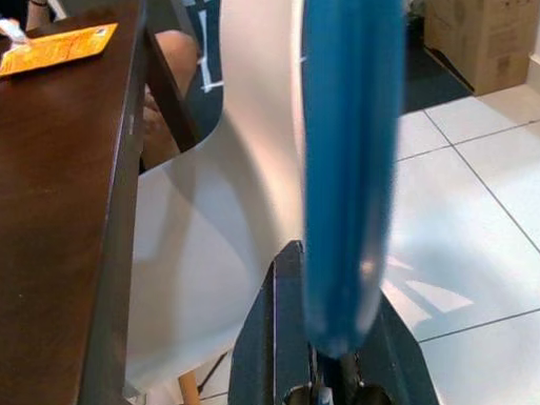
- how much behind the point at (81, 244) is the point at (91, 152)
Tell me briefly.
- Something like 8.8 cm.
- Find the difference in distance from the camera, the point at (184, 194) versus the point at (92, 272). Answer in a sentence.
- My estimate is 46.1 cm.
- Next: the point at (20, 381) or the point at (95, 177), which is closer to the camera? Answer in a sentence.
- The nearer one is the point at (20, 381).
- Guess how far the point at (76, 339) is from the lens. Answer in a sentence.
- It's 22.6 cm away.
